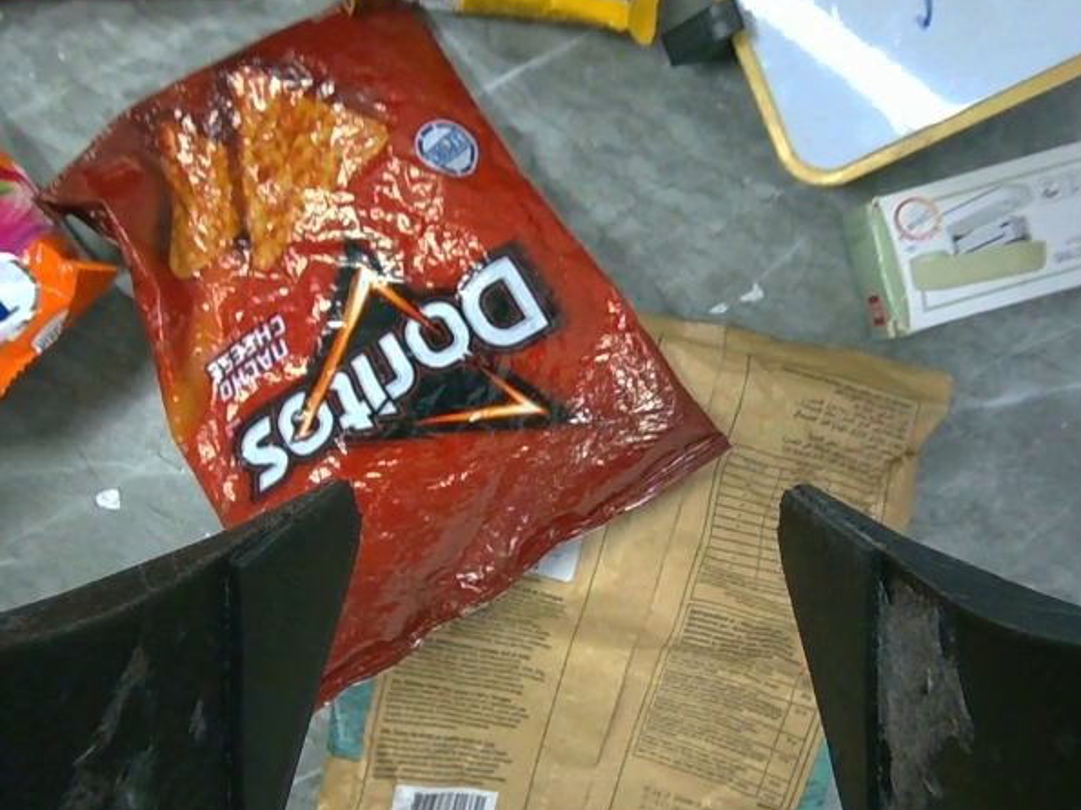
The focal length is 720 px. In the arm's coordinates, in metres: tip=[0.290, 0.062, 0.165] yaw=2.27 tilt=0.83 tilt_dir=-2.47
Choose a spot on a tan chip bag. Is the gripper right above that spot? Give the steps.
Tan chip bag: pixel (624, 705)
Going straight down, the gripper lands at: (579, 438)
Offset right in the picture ≈ 0.019 m
Offset up in the picture ≈ -0.116 m
Picture right, in the arm's axes = (cos(yaw), sin(yaw)) = (cos(2.27), sin(2.27)) = (-0.644, 0.765)
Picture up, in the arm's axes = (-sin(yaw), cos(yaw)) = (-0.765, -0.644)
Move = offset right × picture right + offset up × picture up = 0.019 × (-0.644, 0.765) + (-0.116) × (-0.765, -0.644) = (0.077, 0.089) m
New position = tip + move = (0.290, 0.062) + (0.077, 0.089) = (0.367, 0.151) m
Length of the move = √(0.077² + 0.089²) = 0.118 m
Lined up (within 0.02 m)? 0.118 ≥ 0.02, so no
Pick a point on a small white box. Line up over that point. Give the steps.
Small white box: pixel (1060, 218)
Going straight down, the gripper lands at: (579, 438)
Offset right in the picture ≈ 0.184 m
Offset up in the picture ≈ 0.083 m
Picture right, in the arm's axes = (cos(yaw), sin(yaw)) = (cos(2.27), sin(2.27)) = (-0.644, 0.765)
Picture up, in the arm's axes = (-sin(yaw), cos(yaw)) = (-0.765, -0.644)
Move = offset right × picture right + offset up × picture up = 0.184 × (-0.644, 0.765) + 0.083 × (-0.765, -0.644) = (-0.182, 0.087) m
New position = tip + move = (0.290, 0.062) + (-0.182, 0.087) = (0.108, 0.149) m
Length of the move = √((-0.182)² + 0.087²) = 0.202 m
Already lined up (within 0.02 m)? 0.202 ≥ 0.02, so no
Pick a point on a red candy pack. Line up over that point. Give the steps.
Red candy pack: pixel (373, 313)
Going straight down, the gripper lands at: (579, 438)
Offset right in the picture ≈ -0.075 m
Offset up in the picture ≈ 0.046 m
Picture right, in the arm's axes = (cos(yaw), sin(yaw)) = (cos(2.27), sin(2.27)) = (-0.644, 0.765)
Picture up, in the arm's axes = (-sin(yaw), cos(yaw)) = (-0.765, -0.644)
Move = offset right × picture right + offset up × picture up = -0.075 × (-0.644, 0.765) + 0.046 × (-0.765, -0.644) = (0.013, -0.087) m
New position = tip + move = (0.290, 0.062) + (0.013, -0.087) = (0.303, -0.025) m
Length of the move = √(0.013² + (-0.087)²) = 0.088 m
Already lined up (within 0.02 m)? 0.088 ≥ 0.02, so no
